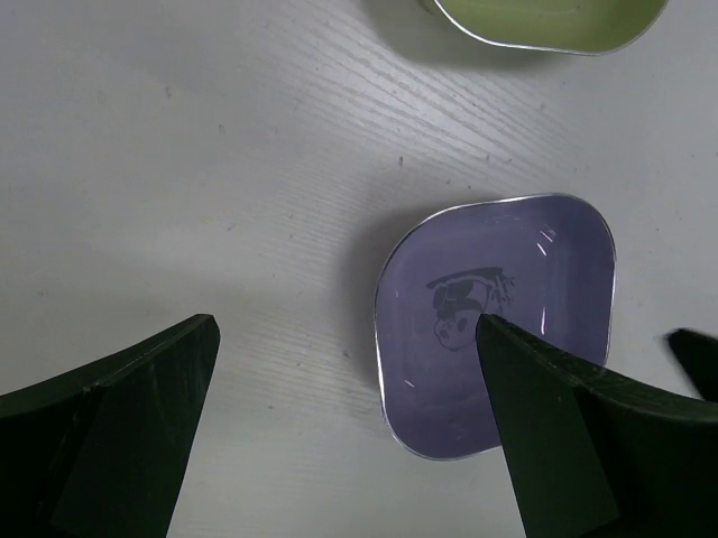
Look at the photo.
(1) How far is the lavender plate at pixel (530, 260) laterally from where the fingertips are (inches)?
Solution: right: 4.2
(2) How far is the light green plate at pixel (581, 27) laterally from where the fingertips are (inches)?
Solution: right: 4.8
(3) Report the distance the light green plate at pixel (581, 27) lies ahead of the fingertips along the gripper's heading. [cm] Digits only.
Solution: 16.5
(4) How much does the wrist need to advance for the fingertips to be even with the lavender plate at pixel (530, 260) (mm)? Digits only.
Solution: 90
